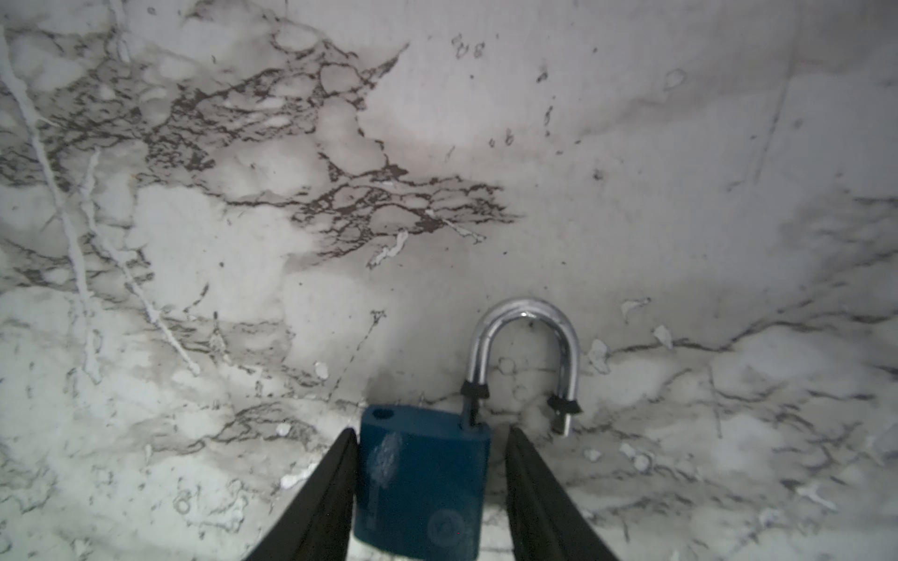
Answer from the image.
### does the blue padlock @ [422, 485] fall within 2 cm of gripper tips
yes

